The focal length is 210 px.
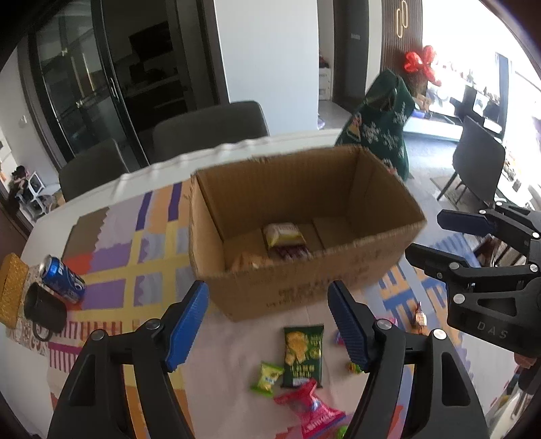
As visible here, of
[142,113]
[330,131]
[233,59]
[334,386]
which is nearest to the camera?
[334,386]

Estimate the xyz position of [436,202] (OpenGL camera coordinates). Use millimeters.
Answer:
(407, 65, -378)

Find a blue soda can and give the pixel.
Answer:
(63, 279)

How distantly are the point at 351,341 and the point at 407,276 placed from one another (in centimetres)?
28.8

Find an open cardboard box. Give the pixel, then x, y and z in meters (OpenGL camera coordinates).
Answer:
(304, 270), at (0.031, -0.034, -0.170)

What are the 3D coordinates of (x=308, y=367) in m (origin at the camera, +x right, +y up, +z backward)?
(0.050, -0.170, -0.213)

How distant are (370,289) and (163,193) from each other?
19.32 inches

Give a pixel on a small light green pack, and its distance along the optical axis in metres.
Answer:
(269, 377), 0.207 metres

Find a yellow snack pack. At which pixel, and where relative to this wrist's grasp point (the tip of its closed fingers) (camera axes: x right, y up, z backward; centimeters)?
[283, 233], offset (2.3, 2.9, -17.5)

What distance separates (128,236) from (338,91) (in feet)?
12.00

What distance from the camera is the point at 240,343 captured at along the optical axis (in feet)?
0.82

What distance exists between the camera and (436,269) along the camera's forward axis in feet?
0.31

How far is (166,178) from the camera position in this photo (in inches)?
20.07

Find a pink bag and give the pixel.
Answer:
(313,409)

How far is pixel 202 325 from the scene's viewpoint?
0.27 m

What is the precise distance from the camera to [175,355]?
2.52 inches

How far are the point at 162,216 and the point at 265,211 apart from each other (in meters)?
0.25

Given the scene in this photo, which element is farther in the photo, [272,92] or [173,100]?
[173,100]

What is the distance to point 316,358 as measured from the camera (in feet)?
0.72

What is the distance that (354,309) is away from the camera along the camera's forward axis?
83mm

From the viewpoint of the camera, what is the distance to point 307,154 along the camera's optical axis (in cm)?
25.0

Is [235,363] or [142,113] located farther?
[142,113]

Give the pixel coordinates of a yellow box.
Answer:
[12, 287]
